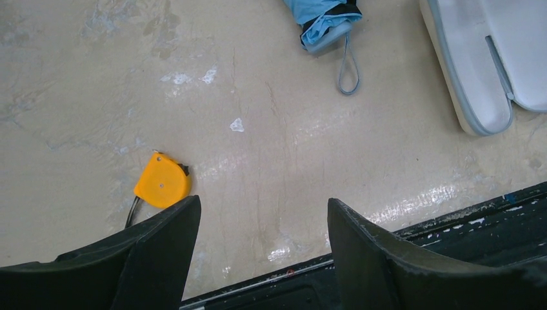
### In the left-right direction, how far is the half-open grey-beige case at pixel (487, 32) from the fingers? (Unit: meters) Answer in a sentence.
The horizontal offset in the image from the tool tip to the half-open grey-beige case is 0.258m to the right.

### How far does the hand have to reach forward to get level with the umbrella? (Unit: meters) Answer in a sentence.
In the pointing direction, the distance still to close between the jaws and the umbrella is 0.220m.

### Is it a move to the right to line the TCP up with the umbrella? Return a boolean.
true

